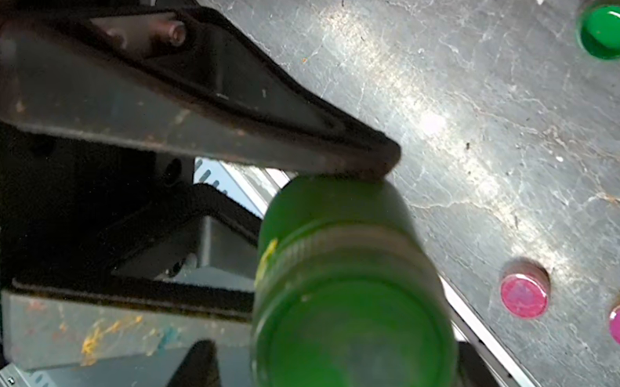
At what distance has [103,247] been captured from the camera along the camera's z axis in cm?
14.1

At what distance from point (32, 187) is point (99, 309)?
3.0cm

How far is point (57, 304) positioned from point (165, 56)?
5.8 centimetres

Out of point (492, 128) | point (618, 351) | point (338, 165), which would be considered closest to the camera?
point (338, 165)

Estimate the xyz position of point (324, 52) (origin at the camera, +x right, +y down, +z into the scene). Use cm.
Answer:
(1.1, -9.7, 37.6)

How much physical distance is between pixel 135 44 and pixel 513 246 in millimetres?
311

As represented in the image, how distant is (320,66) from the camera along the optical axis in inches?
15.01

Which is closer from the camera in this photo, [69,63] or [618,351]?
[69,63]

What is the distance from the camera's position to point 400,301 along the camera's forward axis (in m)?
0.09

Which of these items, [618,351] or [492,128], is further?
[618,351]

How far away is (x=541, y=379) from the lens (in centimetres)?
40.0

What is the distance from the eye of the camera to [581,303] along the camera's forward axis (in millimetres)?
365

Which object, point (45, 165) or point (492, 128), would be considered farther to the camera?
point (492, 128)

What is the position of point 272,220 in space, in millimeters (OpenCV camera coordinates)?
(-7, 4, 108)

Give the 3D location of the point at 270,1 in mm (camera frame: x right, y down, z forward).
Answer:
(-29, -134, 379)

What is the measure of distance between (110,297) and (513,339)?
34.1 cm

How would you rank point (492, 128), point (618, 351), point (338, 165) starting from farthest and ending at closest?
point (618, 351), point (492, 128), point (338, 165)

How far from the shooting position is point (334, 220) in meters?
0.10

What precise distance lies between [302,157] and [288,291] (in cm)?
3.1

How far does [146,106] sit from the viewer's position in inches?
4.17

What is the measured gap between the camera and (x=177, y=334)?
12.3 cm

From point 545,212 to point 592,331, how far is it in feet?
0.27

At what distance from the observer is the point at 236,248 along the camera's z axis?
160 millimetres
